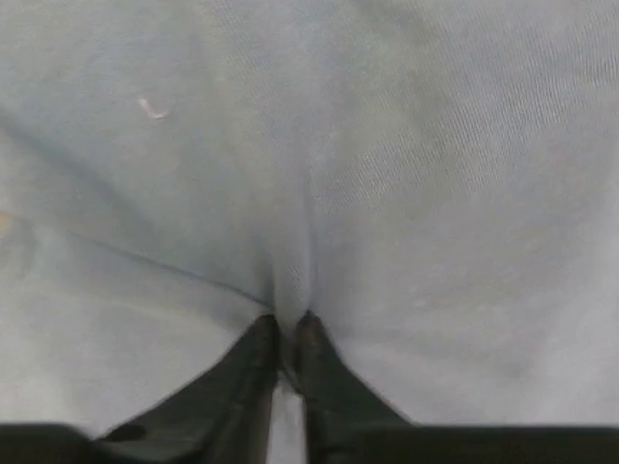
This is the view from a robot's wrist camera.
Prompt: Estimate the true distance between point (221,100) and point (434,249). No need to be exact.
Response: It comes to 6 cm.

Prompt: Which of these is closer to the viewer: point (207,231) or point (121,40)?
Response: I'd say point (121,40).

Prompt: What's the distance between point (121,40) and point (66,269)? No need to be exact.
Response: I'd say 6 cm.

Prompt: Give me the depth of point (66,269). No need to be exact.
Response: It's 14 cm away.

